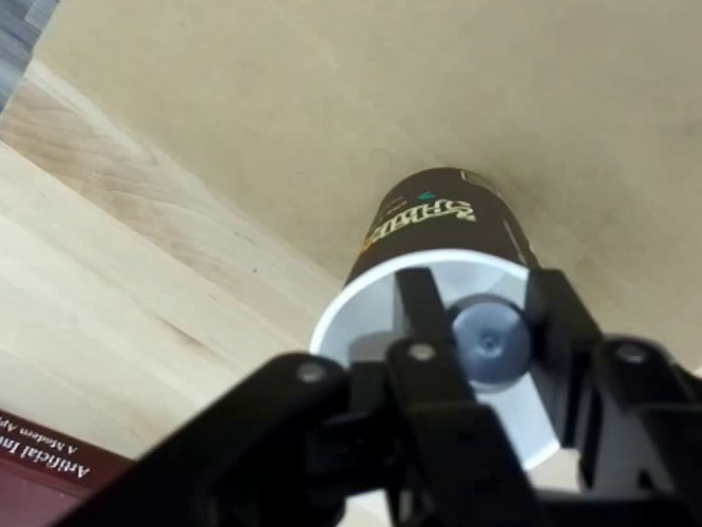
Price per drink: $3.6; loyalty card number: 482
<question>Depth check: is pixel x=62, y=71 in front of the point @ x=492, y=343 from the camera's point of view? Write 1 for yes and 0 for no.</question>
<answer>0</answer>
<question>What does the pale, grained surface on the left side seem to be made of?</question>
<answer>It seems to be made of wood.</answer>
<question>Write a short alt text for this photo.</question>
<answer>A black robot gripper holds a round, bluish object above a dark brown cup with a white inside.</answer>
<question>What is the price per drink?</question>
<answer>$3.6</answer>
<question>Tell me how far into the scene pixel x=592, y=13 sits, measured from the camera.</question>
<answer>11.4 inches.</answer>
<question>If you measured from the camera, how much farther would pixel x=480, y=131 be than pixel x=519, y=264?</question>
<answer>4.6 inches.</answer>
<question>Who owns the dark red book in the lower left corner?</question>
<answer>I can't tell from the photo who owns the book.</answer>
